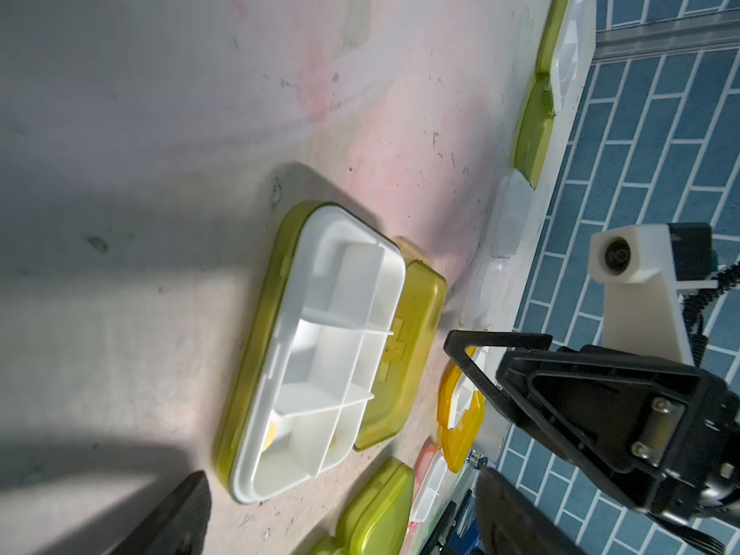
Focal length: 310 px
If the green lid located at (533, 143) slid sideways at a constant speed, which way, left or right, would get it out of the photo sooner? right
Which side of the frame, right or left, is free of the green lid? left
